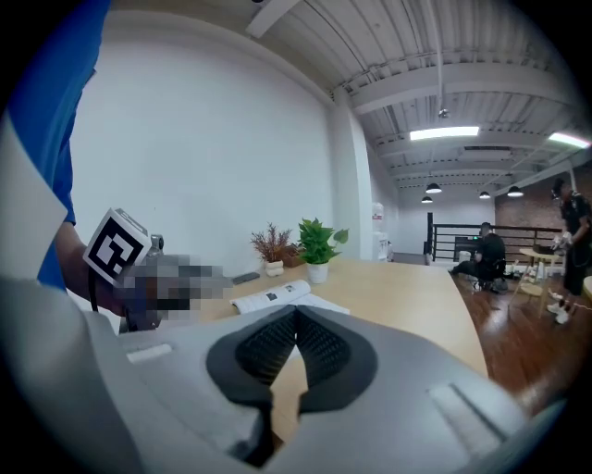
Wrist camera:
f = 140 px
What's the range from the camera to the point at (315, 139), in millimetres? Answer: The point at (315, 139) sits about 1245 millimetres away.
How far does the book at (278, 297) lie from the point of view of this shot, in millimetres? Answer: Maybe 419 millimetres.
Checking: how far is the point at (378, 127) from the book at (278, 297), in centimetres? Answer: About 333.8 centimetres.
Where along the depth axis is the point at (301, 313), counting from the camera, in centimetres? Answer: About 9.5 centimetres.
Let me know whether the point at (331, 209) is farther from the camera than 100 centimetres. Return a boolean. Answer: true
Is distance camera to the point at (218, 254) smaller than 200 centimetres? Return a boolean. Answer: true
